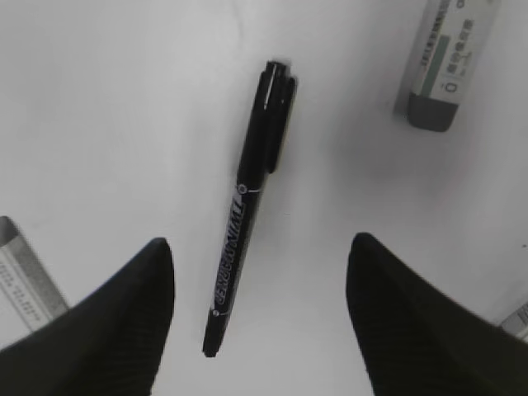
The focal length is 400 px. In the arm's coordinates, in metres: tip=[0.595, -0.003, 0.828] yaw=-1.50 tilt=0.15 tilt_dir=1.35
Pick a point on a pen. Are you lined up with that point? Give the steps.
Pen: pixel (274, 98)
Going straight down, the gripper lands at: (276, 197)
Gap right in the image ≈ -0.001 m
Gap up in the image ≈ 0.042 m
Image right, in the arm's axes = (cos(yaw), sin(yaw)) = (cos(-1.50), sin(-1.50)) = (0.071, -0.997)
Image up, in the arm's axes = (-sin(yaw), cos(yaw)) = (0.997, 0.071)
Move = gap right · image right + gap up · image up = -0.001 · (0.071, -0.997) + 0.042 · (0.997, 0.071) = (0.042, 0.004) m
New position = tip + move = (0.595, -0.003) + (0.042, 0.004) = (0.637, 0.001) m
Distance to move = √(0.042² + 0.004²) = 0.042 m
Lined up (within 0.02 m)? 0.042 ≥ 0.02, so no
